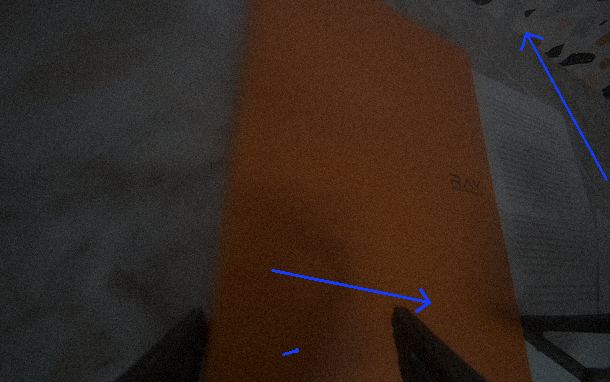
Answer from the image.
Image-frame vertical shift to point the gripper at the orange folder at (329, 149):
up
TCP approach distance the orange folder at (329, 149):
0.070 meters
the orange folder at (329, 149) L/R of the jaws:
right
